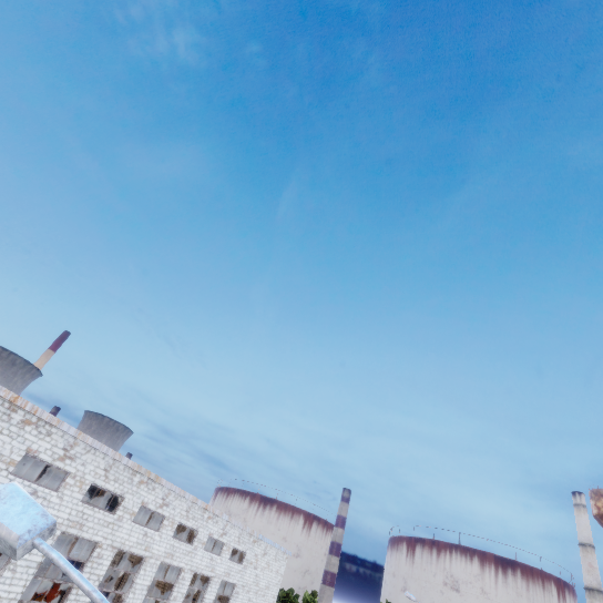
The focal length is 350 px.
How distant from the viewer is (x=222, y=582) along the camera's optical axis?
112ft

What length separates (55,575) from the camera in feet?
116

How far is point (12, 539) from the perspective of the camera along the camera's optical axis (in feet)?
10.9

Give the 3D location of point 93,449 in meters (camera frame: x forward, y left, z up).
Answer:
(20.93, 12.12, -8.73)

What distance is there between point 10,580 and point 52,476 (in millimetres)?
22353

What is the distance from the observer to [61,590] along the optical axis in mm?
32340

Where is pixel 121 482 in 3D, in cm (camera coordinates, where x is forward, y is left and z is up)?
(2249, 1133, -1153)

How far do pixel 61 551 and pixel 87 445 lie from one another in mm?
26834

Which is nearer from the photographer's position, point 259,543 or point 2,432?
point 2,432

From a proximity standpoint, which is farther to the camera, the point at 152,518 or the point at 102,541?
the point at 152,518

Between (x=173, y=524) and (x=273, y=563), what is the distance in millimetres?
19110

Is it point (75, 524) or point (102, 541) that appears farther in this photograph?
point (102, 541)

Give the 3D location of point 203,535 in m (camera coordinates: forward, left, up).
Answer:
(29.04, 8.03, -19.46)

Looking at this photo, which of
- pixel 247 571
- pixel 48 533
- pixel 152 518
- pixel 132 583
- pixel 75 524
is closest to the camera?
pixel 48 533

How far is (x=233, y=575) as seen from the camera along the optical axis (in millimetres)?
32538

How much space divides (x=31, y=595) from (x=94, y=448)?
18.2 meters

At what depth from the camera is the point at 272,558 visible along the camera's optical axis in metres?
38.8

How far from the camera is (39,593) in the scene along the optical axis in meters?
30.7

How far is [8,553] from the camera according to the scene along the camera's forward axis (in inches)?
131

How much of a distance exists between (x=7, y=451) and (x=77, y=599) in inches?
396

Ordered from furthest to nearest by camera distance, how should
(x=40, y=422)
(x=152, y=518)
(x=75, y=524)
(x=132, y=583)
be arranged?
(x=152, y=518) → (x=132, y=583) → (x=75, y=524) → (x=40, y=422)

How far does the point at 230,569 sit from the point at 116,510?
15948 millimetres

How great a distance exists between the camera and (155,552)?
81.2 feet
